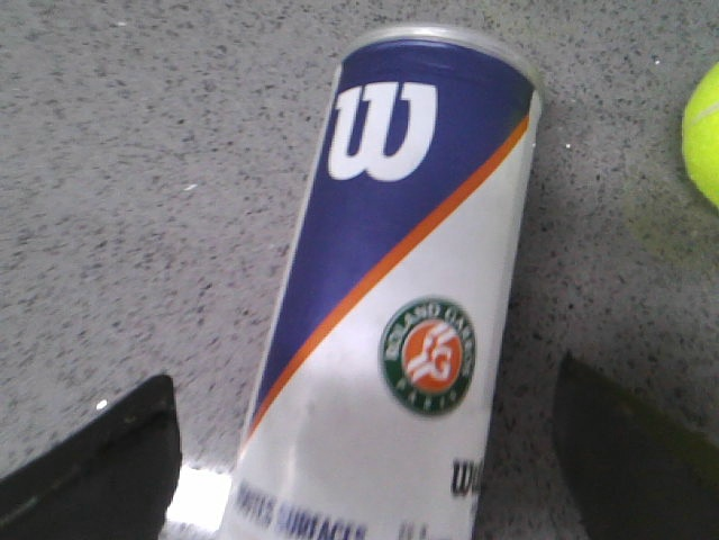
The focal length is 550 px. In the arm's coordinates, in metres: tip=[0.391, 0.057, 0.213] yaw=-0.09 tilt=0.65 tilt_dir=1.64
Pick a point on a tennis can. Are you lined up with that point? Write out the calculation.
Tennis can: pixel (365, 430)
Going straight down, the gripper lands at: (382, 410)
Offset right in the image ≈ -0.005 m
Offset up in the image ≈ -0.005 m
Image right, in the arm's axes = (cos(yaw), sin(yaw)) = (cos(-0.09), sin(-0.09)) = (0.996, -0.090)
Image up, in the arm's axes = (-sin(yaw), cos(yaw)) = (0.090, 0.996)
Move = offset right × image right + offset up × image up = -0.005 × (0.996, -0.090) + (-0.005) × (0.090, 0.996) = (-0.005, -0.005) m
Target = tip + move = (0.391, 0.057) + (-0.005, -0.005) = (0.386, 0.052) m
Distance to move = √((-0.005)² + (-0.005)²) = 0.007 m
Lined up (within 0.02 m)? 0.007 < 0.02, so yes
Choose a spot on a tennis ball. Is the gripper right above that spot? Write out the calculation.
Tennis ball: pixel (700, 124)
Going straight down, the gripper lands at: (382, 410)
Offset right in the image ≈ 0.106 m
Offset up in the image ≈ 0.091 m
Image right, in the arm's axes = (cos(yaw), sin(yaw)) = (cos(-0.09), sin(-0.09)) = (0.996, -0.090)
Image up, in the arm's axes = (-sin(yaw), cos(yaw)) = (0.090, 0.996)
Move = offset right × image right + offset up × image up = 0.106 × (0.996, -0.090) + 0.091 × (0.090, 0.996) = (0.114, 0.081) m
Target = tip + move = (0.391, 0.057) + (0.114, 0.081) = (0.505, 0.138) m
Distance to move = √(0.114² + 0.081²) = 0.140 m
Lined up (within 0.02 m)? 0.140 ≥ 0.02, so no
